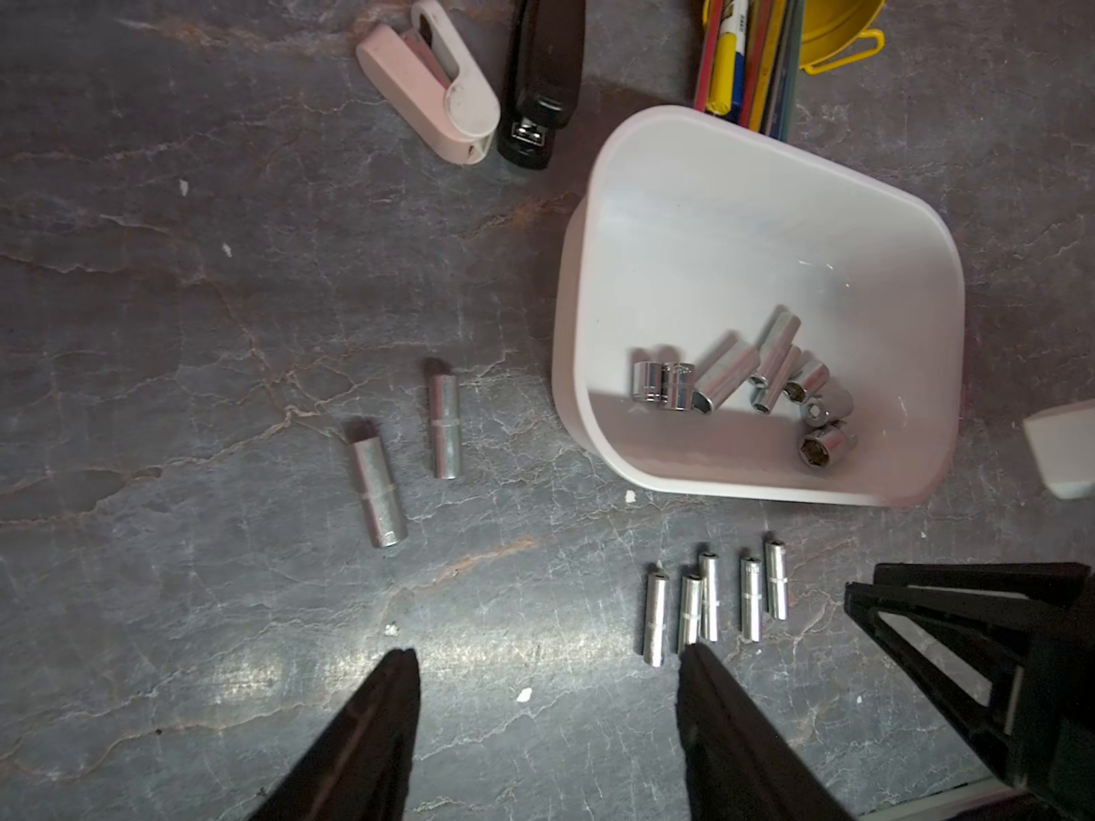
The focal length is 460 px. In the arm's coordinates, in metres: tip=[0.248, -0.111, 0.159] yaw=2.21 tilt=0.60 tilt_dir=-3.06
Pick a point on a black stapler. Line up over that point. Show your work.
Black stapler: at (542, 77)
Where the gripper would land: (447, 522)
Offset right in the image ≈ 0.036 m
Offset up in the image ≈ 0.196 m
Image right, in the arm's axes = (cos(yaw), sin(yaw)) = (cos(2.21), sin(2.21)) = (-0.597, 0.803)
Image up, in the arm's axes = (-sin(yaw), cos(yaw)) = (-0.803, -0.597)
Move = offset right × image right + offset up × image up = 0.036 × (-0.597, 0.803) + 0.196 × (-0.803, -0.597) = (-0.179, -0.088) m
Goal = tip + move = (0.248, -0.111) + (-0.179, -0.088) = (0.069, -0.199) m
Length of the move = √((-0.179)² + (-0.088)²) = 0.199 m
Lined up before the move (within 0.02 m)? 0.199 ≥ 0.02, so no
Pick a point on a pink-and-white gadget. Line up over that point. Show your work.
Pink-and-white gadget: at (436, 93)
Where the gripper would land: (447, 522)
Offset right in the image ≈ -0.010 m
Offset up in the image ≈ 0.193 m
Image right, in the arm's axes = (cos(yaw), sin(yaw)) = (cos(2.21), sin(2.21)) = (-0.597, 0.803)
Image up, in the arm's axes = (-sin(yaw), cos(yaw)) = (-0.803, -0.597)
Move = offset right × image right + offset up × image up = -0.010 × (-0.597, 0.803) + 0.193 × (-0.803, -0.597) = (-0.149, -0.123) m
Goal = tip + move = (0.248, -0.111) + (-0.149, -0.123) = (0.099, -0.234) m
Length of the move = √((-0.149)² + (-0.123)²) = 0.193 m
Lined up before the move (within 0.02 m)? 0.193 ≥ 0.02, so no
